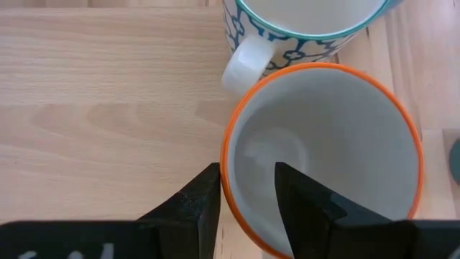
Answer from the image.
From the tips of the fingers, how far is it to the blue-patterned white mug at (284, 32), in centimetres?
Close to 6.5 cm.
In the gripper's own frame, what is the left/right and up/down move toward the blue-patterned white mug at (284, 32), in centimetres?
Move 1.5 cm to the right and 6.0 cm up.
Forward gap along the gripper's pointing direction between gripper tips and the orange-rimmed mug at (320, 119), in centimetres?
Looks like 2.8 cm.
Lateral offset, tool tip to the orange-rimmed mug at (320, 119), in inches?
Best guess: 1.6 in to the right.
